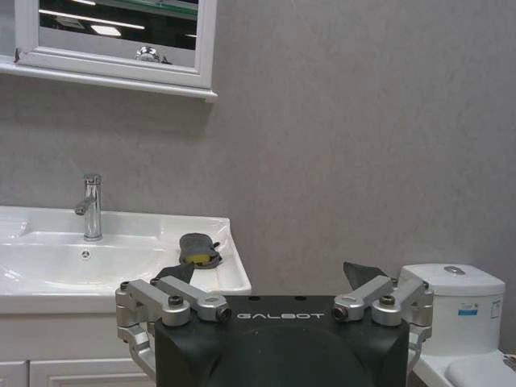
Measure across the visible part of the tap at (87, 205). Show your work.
Real span ≈ 19.4 cm
Endpoints: (87, 174), (88, 240)
Apparent span = sqrt((88 - 87)^2 + (240 - 174)^2) = 66 px
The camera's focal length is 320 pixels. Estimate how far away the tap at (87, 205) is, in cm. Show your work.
Distance from the camera = focal length * real span / apparent span = 320 * 19.4 / 66 = 94.1 cm
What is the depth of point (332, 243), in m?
1.151
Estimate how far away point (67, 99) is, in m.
0.907
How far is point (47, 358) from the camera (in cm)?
55.8
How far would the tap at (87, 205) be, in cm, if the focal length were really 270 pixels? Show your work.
Distance from the camera = focal length * real span / apparent span = 270 * 19.4 / 66 = 79.4 cm
